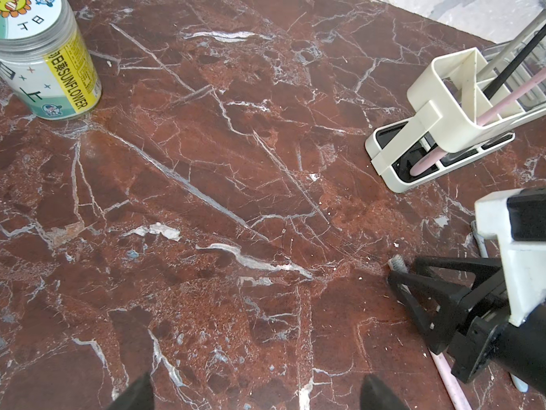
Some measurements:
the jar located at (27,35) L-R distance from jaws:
Left: 186 millimeters.
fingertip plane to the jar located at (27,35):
202 millimeters.
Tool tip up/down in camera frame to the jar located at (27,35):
Up.
